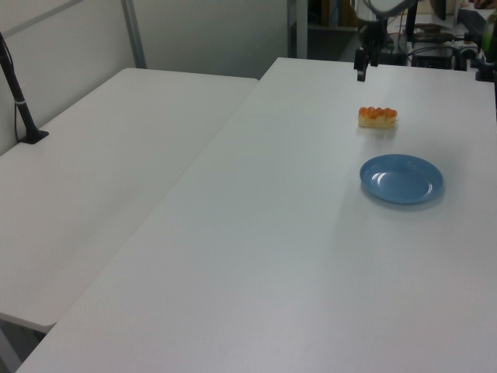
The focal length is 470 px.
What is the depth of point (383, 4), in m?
1.035
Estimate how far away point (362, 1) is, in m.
1.163
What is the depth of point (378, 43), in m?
1.260
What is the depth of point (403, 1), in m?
1.015
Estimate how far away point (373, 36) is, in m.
1.212
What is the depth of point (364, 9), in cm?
117.1
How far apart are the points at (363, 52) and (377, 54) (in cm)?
12.7
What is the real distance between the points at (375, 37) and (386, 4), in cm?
18.6
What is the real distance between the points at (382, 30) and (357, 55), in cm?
8.5
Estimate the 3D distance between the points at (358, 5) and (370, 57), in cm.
13.9
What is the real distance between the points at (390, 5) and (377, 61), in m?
0.312
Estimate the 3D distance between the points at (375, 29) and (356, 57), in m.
0.079
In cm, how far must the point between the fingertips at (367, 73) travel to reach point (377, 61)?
4.8
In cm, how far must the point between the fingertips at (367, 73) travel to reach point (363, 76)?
5.5
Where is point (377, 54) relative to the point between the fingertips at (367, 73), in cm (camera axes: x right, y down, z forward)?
2.6, -5.4, -0.2
